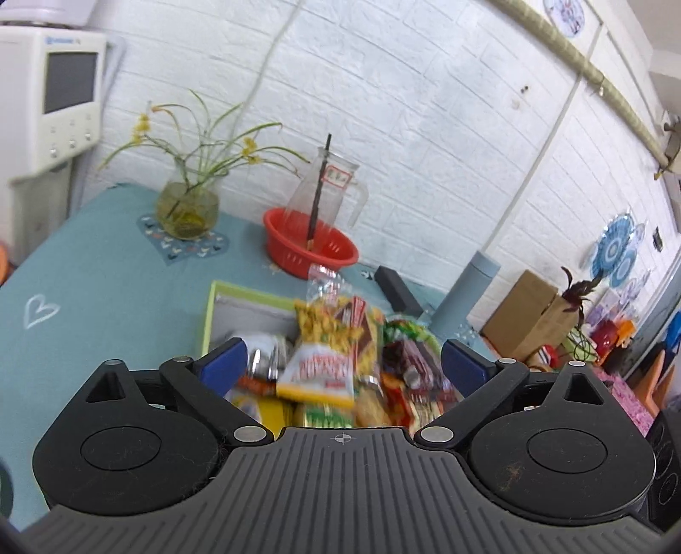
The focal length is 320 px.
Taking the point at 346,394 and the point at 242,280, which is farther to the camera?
the point at 242,280

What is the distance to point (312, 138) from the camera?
1.897ft

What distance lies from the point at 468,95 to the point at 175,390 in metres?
0.721

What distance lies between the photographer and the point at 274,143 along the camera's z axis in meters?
0.566

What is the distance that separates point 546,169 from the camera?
0.718 m

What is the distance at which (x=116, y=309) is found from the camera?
0.287 metres

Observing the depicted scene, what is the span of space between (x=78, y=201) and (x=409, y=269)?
816mm

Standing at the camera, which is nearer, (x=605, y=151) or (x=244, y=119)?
(x=244, y=119)

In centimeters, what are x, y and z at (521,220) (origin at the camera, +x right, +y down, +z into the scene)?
(48.8, -13.1, 79.1)

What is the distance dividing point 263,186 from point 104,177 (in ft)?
1.169

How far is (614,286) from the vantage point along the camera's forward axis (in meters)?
1.122

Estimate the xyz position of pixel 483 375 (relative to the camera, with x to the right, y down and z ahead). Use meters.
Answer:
(0.049, 0.039, 0.103)

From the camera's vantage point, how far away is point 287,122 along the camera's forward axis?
0.549 metres

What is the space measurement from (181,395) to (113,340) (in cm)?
27.0

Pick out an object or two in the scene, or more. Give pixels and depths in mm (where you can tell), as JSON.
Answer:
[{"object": "glass jug", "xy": [327, 191]}, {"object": "red basket", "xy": [310, 247]}, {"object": "cardboard box", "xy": [523, 315], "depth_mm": 853}, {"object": "black case", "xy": [395, 290], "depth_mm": 640}, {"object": "blue-grey flask", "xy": [463, 298], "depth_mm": 582}, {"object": "green box", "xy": [207, 315], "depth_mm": 245}]

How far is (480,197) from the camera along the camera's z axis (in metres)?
0.726

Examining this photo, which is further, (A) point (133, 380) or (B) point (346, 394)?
(B) point (346, 394)

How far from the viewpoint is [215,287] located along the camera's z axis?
0.929ft
